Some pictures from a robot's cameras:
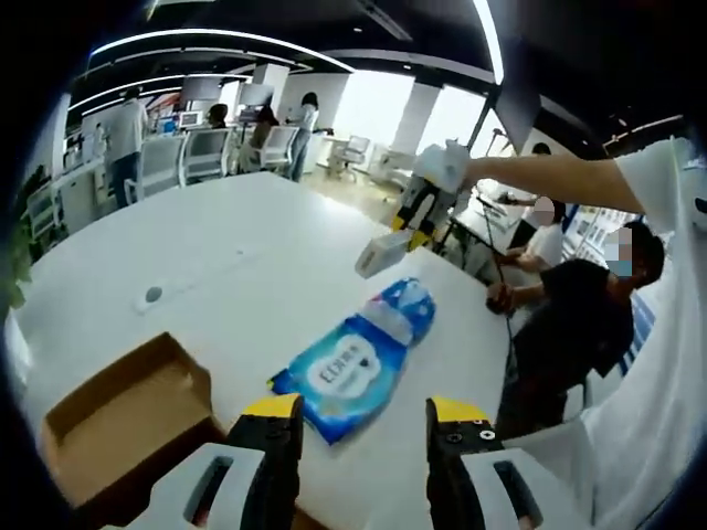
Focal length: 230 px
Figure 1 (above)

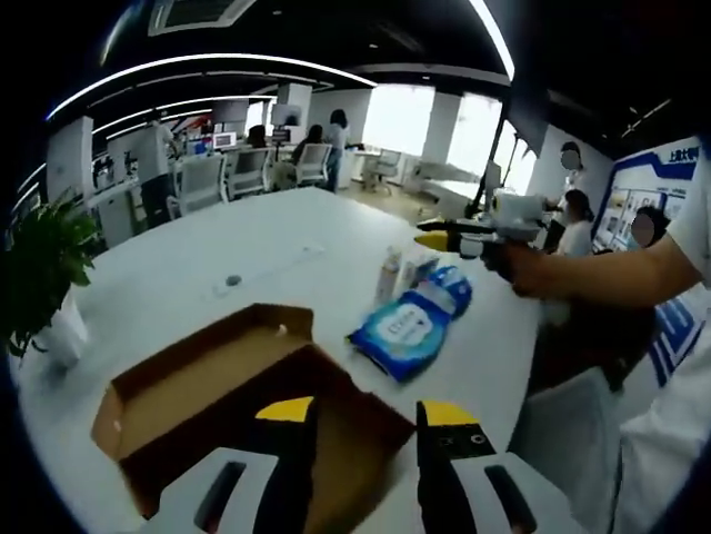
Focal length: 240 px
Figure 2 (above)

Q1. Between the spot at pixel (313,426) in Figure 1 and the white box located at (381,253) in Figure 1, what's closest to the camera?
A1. Looks like the spot at pixel (313,426) in Figure 1.

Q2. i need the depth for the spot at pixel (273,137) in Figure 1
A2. Depth: 213.0 centimeters.

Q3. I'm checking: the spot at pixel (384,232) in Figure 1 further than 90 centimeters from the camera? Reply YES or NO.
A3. NO.

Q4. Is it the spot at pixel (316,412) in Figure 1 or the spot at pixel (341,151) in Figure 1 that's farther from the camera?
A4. The spot at pixel (341,151) in Figure 1, I'd say.

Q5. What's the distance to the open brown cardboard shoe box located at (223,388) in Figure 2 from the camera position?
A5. Approximately 19.9 centimeters.

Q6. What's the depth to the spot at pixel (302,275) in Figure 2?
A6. It's 51.9 centimeters away.

